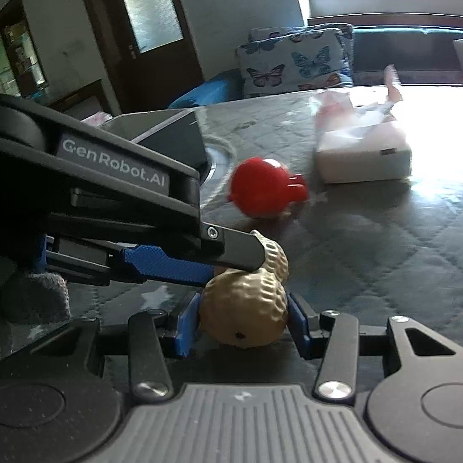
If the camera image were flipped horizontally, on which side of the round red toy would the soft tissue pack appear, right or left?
left
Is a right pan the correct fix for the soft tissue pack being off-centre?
yes
